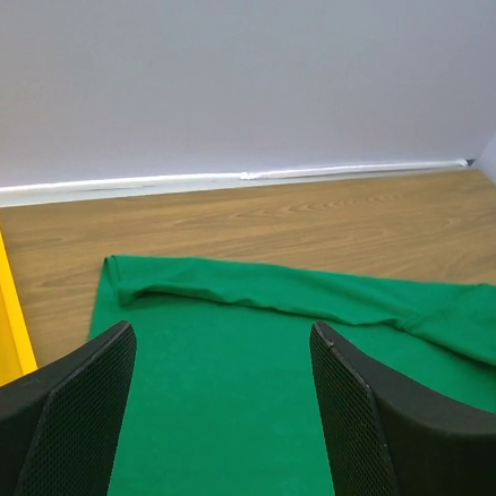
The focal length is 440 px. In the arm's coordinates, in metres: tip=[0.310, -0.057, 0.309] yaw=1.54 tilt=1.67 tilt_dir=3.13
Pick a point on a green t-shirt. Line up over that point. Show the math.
Green t-shirt: at (221, 461)
Where the gripper would land: below the picture
Error right in the picture ≈ 0.047 m
Error up in the picture ≈ 0.073 m
Picture right, in the arm's axes = (cos(yaw), sin(yaw)) = (cos(1.54), sin(1.54)) = (0.031, 1.000)
Picture up, in the arm's axes = (-sin(yaw), cos(yaw)) = (-1.000, 0.031)
Move = error right × picture right + error up × picture up = 0.047 × (0.031, 1.000) + 0.073 × (-1.000, 0.031) = (-0.072, 0.049) m
Goal = tip + move = (0.310, -0.057) + (-0.072, 0.049) = (0.238, -0.008) m
Distance to move = √((-0.072)² + 0.049²) = 0.087 m
Lined up already (within 0.02 m)? 0.087 ≥ 0.02, so no
